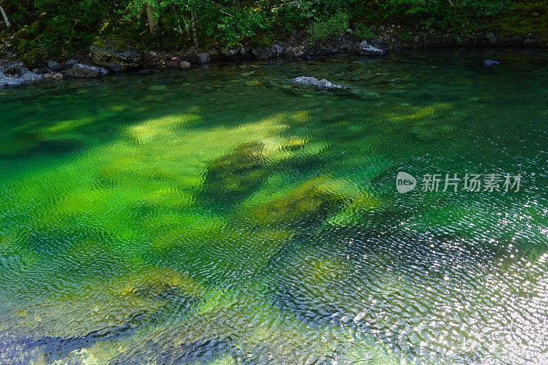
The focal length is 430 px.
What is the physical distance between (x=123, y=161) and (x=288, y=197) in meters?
2.81

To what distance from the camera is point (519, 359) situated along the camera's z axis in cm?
275

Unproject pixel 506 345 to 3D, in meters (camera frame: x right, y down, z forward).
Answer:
(1.55, 1.09, 2.85)

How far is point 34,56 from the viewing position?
1279cm

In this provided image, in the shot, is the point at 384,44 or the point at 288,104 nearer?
the point at 288,104

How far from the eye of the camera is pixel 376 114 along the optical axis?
25.0 ft

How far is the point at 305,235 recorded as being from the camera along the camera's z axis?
4.19 meters

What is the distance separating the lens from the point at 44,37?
1323 cm

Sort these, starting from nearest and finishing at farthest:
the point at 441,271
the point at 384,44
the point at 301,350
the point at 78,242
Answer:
the point at 301,350
the point at 441,271
the point at 78,242
the point at 384,44

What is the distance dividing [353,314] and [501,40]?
1262 centimetres

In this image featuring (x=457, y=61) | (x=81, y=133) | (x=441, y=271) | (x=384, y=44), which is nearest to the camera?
(x=441, y=271)

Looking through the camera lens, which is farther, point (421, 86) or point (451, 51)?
point (451, 51)

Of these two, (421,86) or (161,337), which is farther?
(421,86)

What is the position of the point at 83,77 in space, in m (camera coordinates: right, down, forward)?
(-5.49, -3.03, 12.33)

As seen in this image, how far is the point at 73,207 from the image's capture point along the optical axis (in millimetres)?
5062

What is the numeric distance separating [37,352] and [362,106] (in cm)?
667

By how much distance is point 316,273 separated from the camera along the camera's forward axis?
12.0 ft

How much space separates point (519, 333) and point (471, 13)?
13.0 metres

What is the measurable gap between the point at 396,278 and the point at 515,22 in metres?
12.6

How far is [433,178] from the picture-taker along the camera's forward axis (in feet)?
16.9

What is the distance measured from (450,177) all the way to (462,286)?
6.77 feet

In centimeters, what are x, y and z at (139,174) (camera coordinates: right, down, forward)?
(-184, -11, 585)

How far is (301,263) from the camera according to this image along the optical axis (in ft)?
12.5
